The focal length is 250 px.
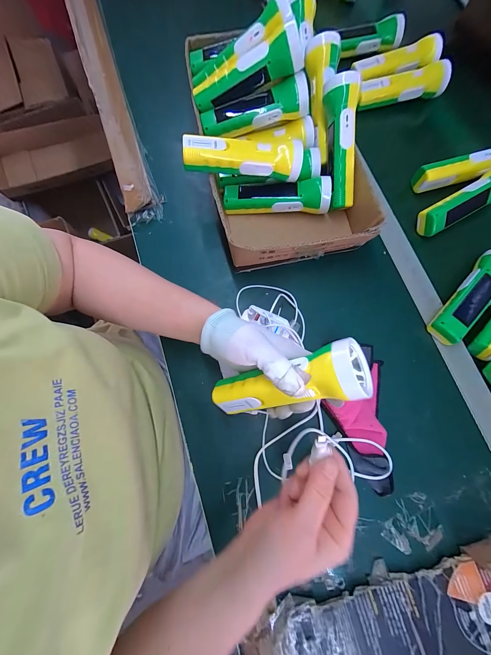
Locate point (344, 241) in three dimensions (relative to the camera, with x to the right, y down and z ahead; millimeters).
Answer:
(136, -119, 350)

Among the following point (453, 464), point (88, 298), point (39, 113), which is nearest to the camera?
point (88, 298)

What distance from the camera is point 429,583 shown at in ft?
0.99

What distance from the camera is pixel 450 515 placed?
1.082 ft

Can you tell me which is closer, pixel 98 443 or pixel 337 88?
pixel 98 443

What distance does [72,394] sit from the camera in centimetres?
20.5

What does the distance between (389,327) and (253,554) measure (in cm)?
35.2

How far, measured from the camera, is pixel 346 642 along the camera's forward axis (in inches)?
11.38

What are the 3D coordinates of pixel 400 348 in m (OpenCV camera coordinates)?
(0.243, 0.032, 0.396)

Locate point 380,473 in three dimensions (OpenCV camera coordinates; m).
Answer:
(0.176, 0.191, 0.331)

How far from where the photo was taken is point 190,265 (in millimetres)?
423

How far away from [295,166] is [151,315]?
0.30 metres

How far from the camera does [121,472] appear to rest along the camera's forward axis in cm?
22.2

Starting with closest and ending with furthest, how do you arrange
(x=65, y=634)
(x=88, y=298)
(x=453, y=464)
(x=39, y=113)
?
1. (x=65, y=634)
2. (x=88, y=298)
3. (x=453, y=464)
4. (x=39, y=113)

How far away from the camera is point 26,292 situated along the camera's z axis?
227 millimetres

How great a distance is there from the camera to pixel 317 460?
0.23 metres

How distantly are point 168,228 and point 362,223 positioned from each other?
12.31 inches

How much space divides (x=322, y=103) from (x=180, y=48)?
588mm

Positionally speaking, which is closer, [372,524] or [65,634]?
[65,634]

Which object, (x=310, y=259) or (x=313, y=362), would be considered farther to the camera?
(x=310, y=259)

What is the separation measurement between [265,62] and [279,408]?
1.549 feet

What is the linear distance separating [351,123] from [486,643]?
2.208ft

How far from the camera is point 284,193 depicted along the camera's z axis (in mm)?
403
